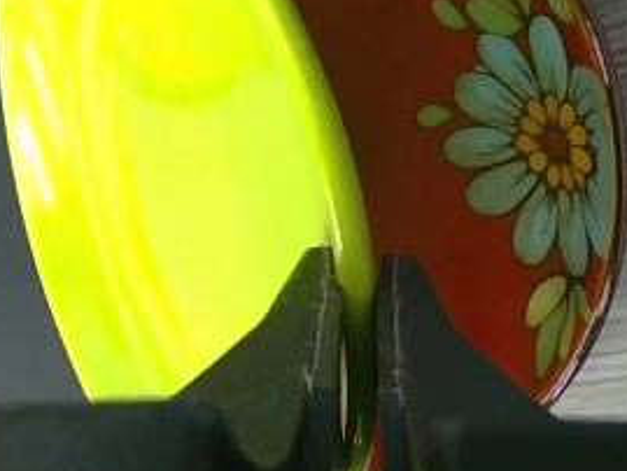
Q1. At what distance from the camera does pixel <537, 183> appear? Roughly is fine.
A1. Approximately 0.15 m.

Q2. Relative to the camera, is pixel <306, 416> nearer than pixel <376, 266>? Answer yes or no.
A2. Yes.

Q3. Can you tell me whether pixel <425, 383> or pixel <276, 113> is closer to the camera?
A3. Pixel <425, 383>.

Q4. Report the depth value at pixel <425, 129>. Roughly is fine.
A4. Approximately 0.14 m.

